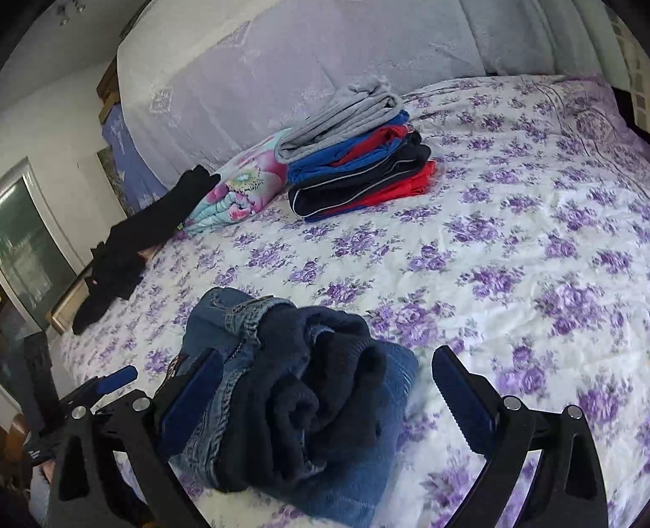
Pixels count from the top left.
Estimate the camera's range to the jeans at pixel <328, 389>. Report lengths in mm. 125
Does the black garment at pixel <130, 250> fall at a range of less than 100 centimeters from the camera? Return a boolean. True
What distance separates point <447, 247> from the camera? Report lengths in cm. 27.9
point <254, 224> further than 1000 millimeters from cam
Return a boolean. False
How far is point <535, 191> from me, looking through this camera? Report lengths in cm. 28.8
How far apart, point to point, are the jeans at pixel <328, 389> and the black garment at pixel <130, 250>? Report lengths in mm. 876
